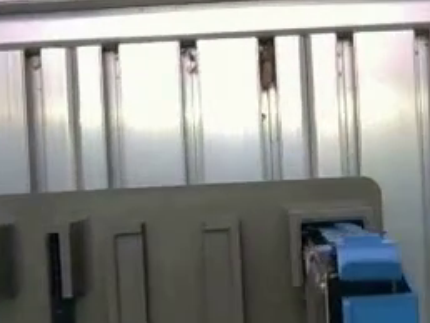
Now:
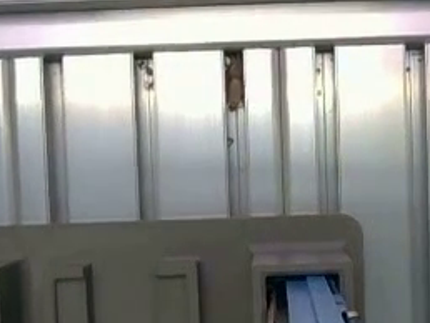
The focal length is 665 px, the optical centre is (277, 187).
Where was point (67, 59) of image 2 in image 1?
[122, 47]
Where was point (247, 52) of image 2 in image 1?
[278, 39]
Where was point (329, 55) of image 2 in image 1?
[348, 41]
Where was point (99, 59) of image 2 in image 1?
[150, 46]
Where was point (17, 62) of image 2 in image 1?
[79, 50]
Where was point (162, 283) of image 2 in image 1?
[208, 238]
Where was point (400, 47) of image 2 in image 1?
[410, 33]
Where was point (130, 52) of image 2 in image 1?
[177, 40]
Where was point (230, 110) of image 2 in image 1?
[263, 89]
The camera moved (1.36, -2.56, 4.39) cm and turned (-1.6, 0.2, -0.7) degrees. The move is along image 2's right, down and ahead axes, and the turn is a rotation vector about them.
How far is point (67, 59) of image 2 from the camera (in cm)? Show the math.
Same point in image 1: (122, 47)
Lens distortion: small
Corrected for the turn = (122, 47) rotated by (1.6, -0.2, 0.7) degrees = (120, 25)
Shift in x = 120 - 67 = 53 px
Pixels from centre = 120 - 277 = -157 px
Depth = (focal length * move right - pixels from centre * move ahead) / shift = (665 * 1.36 - (-157) * 4.39) / 53 = (904.4 - (-689.23)) / 53 = 1593.63 / 53 = 30.1 cm
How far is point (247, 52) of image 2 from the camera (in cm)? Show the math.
Same point in image 1: (278, 39)
Lens distortion: small
Corrected for the turn = (278, 39) rotated by (1.6, -0.2, 0.7) degrees = (278, 19)
Shift in y = 19 - 52 = -33 px
Pixels from centre = 19 - 187 = -168 px
Depth = (focal length * move down - pixels from centre * move ahead) / shift = (665 * (-2.56) - (-168) * 4.39) / (-33) = (-1702.4 - (-737.52)) / (-33) = -964.88 / (-33) = 29.2 cm
